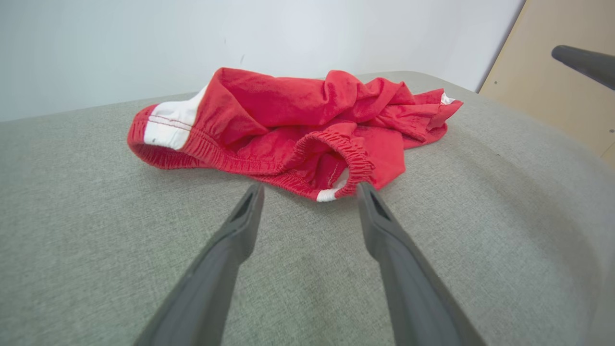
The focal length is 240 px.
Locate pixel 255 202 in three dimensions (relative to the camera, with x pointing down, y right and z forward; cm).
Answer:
(1.4, -2.0, 9.2)

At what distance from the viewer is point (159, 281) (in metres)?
0.120

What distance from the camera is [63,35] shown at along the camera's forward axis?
325 millimetres

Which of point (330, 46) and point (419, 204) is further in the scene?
point (330, 46)

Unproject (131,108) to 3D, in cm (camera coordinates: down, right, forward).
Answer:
(-6.8, -20.5, 27.0)

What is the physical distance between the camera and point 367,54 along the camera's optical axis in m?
0.674

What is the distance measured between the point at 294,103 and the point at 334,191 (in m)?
0.084

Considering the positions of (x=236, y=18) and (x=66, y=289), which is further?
(x=236, y=18)

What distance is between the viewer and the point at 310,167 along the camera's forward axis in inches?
6.99

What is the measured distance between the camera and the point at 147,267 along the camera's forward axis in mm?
124

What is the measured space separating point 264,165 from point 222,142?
0.114ft

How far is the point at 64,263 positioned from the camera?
0.389 ft

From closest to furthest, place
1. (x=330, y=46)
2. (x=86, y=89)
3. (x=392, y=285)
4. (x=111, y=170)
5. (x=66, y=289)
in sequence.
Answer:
1. (x=392, y=285)
2. (x=66, y=289)
3. (x=111, y=170)
4. (x=86, y=89)
5. (x=330, y=46)

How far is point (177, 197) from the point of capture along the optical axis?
0.536 ft

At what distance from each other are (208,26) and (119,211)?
40.7 centimetres

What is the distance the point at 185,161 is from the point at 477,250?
233mm

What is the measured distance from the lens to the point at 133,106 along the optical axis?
0.275m

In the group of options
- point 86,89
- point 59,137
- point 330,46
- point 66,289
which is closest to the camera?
point 66,289

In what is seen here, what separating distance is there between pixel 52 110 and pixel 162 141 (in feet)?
1.323

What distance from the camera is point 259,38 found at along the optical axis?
49.0 centimetres

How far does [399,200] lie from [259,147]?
0.409ft

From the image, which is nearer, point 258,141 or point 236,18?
point 258,141

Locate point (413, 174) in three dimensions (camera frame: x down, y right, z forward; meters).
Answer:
(0.008, 0.104, 0.224)
